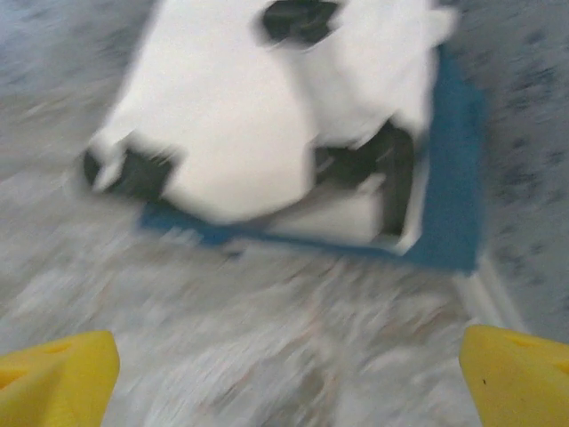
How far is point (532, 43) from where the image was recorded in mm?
270

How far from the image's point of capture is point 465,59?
0.341m

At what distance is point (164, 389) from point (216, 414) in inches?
1.76

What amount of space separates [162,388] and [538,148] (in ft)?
1.179

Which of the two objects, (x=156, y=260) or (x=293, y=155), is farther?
(x=156, y=260)

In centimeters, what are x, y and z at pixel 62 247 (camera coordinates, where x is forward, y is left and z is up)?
(30.8, 19.9, -3.0)

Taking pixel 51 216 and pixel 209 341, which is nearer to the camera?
pixel 209 341

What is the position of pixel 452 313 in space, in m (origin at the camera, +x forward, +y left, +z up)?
(0.300, -0.145, -0.087)

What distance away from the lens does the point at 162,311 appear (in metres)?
0.289

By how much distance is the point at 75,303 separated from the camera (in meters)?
0.288

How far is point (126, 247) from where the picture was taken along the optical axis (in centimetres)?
31.1

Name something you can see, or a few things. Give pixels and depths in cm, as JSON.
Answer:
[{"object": "cream-white t-shirt", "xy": [231, 116], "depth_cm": 22.4}, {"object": "dark blue t-shirt", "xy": [459, 196], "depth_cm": 22.0}]

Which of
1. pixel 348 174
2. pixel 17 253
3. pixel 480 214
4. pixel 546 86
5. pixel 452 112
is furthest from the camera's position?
pixel 17 253

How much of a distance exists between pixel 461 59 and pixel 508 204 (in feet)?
0.498

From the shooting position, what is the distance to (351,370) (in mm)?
278

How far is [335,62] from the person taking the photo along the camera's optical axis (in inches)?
9.14

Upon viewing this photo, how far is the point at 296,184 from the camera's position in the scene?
19.9 cm

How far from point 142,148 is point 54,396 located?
177 millimetres
